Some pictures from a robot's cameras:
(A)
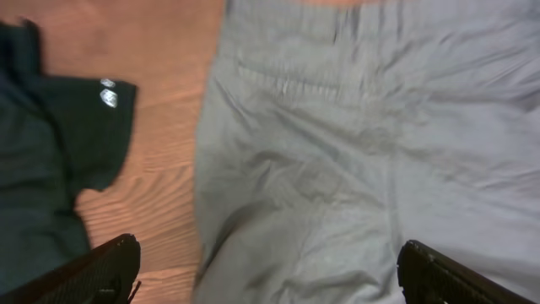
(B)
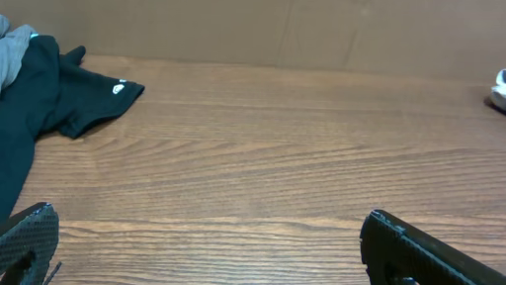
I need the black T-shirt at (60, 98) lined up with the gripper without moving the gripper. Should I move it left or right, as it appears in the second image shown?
right
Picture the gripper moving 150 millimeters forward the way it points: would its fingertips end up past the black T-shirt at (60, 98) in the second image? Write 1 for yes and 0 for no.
0
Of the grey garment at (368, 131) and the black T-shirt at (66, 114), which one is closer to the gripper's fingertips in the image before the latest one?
the grey garment
